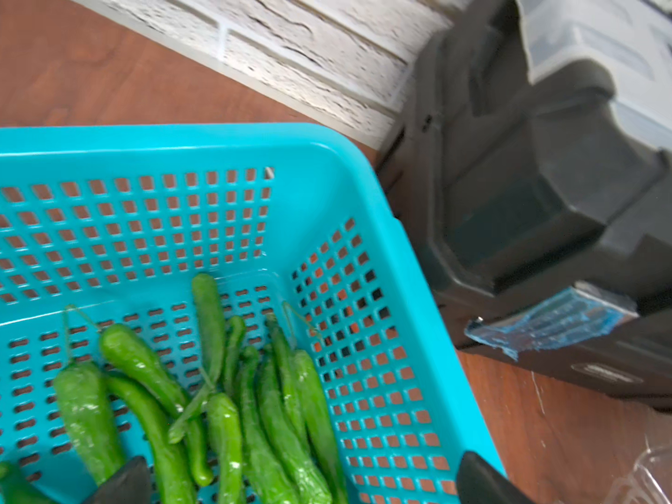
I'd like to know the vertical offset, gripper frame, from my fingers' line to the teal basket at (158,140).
7.9 cm up
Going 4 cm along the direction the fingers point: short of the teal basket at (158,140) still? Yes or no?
yes
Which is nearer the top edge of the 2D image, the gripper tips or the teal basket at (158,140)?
the teal basket at (158,140)
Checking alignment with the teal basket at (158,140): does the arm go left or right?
left
